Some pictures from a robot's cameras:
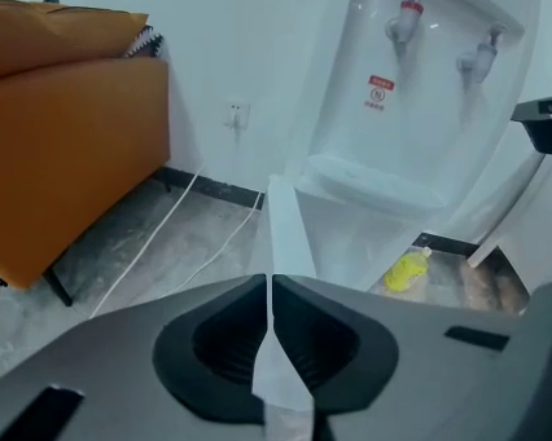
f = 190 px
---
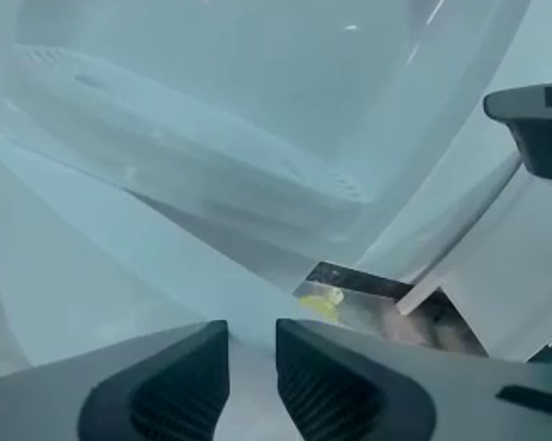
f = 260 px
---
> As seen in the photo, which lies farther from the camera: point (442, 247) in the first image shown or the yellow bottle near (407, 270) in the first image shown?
point (442, 247) in the first image shown
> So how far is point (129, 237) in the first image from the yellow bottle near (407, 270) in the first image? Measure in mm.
932
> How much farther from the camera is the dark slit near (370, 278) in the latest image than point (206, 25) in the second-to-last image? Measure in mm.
499
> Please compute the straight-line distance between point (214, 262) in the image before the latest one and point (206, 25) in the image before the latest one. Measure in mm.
746
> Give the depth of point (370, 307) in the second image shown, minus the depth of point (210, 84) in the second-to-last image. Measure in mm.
366
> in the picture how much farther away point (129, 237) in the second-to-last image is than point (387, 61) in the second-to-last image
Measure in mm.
430
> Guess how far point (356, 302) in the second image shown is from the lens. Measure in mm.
849
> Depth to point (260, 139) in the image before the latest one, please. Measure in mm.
611
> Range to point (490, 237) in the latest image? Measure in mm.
761
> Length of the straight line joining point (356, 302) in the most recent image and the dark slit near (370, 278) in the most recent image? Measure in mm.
96
